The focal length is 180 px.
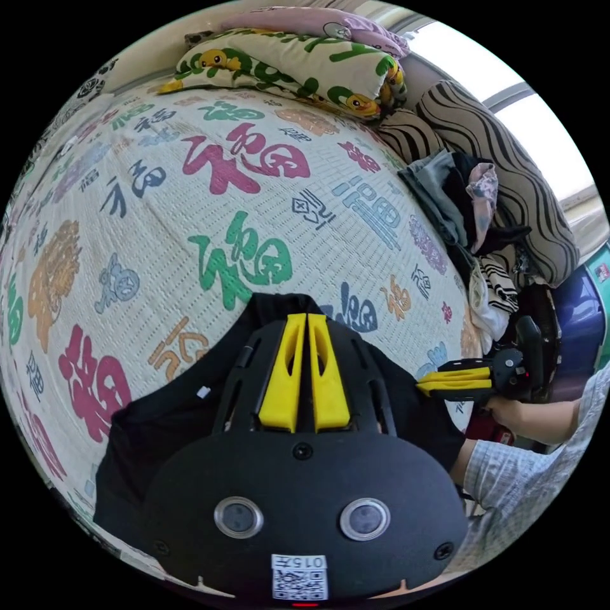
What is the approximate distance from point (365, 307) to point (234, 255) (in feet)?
0.54

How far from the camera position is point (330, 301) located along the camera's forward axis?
200 mm

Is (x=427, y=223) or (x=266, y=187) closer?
(x=266, y=187)

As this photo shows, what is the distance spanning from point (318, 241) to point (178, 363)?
202 millimetres

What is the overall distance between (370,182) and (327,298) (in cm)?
29.8

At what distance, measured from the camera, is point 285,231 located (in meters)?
0.20

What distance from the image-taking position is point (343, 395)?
6.9 centimetres

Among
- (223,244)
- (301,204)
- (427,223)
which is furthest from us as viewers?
(427,223)

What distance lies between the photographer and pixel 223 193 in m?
0.18

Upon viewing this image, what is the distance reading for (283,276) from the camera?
0.18 m

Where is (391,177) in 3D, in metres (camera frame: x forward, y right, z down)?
(0.366, 0.224, -0.358)

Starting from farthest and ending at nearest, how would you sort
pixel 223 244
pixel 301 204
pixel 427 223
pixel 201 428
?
pixel 427 223
pixel 301 204
pixel 223 244
pixel 201 428

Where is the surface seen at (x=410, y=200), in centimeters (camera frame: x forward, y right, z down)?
(37.1, 27.1, -29.3)

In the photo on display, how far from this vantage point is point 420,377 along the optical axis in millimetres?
244

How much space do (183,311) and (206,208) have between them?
0.397ft

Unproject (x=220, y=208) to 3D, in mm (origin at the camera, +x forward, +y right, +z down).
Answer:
(172, -101, -119)

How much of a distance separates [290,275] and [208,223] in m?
0.11

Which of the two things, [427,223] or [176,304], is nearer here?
[176,304]

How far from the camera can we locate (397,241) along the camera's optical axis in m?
0.28

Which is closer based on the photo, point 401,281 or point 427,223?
point 401,281

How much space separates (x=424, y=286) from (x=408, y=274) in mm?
51

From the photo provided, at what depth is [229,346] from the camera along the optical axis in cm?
14.7

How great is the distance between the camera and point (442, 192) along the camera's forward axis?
0.35m
